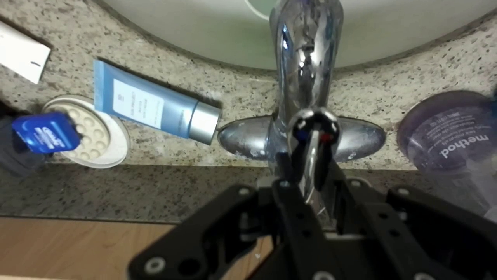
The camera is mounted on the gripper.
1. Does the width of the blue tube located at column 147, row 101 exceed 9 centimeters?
No
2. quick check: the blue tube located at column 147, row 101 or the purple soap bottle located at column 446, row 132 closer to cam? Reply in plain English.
For the blue tube located at column 147, row 101 versus the purple soap bottle located at column 446, row 132, closer to the camera is the purple soap bottle.
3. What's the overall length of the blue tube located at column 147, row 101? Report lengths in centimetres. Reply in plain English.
At full length, the blue tube located at column 147, row 101 measures close to 11.9 centimeters.
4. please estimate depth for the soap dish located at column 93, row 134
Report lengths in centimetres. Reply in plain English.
The range from the camera to the soap dish located at column 93, row 134 is 29.1 centimeters.
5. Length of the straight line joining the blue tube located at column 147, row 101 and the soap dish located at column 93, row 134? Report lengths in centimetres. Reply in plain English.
Measured in 3D, the distance from the blue tube located at column 147, row 101 to the soap dish located at column 93, row 134 is 8.3 centimeters.
